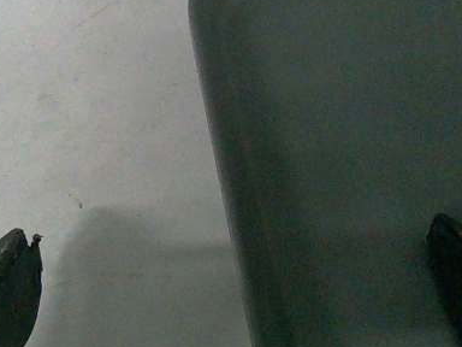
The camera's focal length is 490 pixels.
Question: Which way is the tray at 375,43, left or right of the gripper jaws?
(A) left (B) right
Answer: (B)

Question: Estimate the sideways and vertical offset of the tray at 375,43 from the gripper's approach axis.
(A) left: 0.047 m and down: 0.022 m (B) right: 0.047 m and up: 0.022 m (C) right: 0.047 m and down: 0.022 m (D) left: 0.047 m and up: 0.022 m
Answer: (B)

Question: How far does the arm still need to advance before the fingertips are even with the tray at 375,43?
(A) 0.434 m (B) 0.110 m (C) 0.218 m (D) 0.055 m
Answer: (D)

